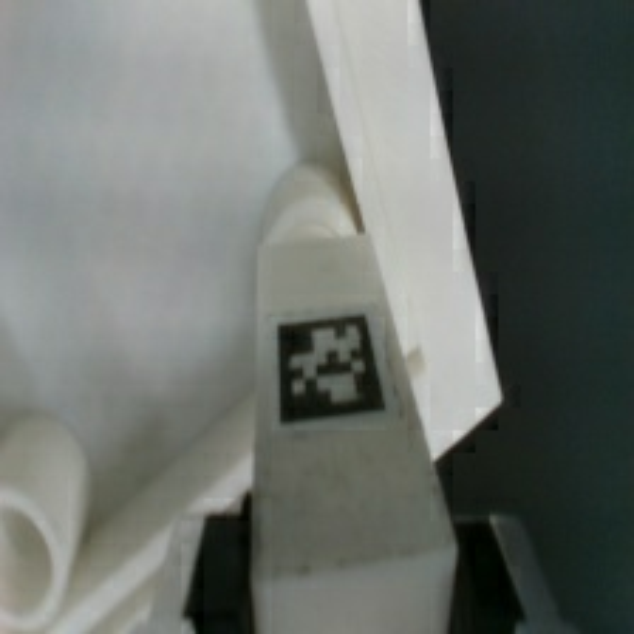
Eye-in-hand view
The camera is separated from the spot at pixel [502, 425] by 18.6 cm.
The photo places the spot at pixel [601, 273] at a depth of 17.2 cm.
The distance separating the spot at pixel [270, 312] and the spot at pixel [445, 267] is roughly 6.6 cm.
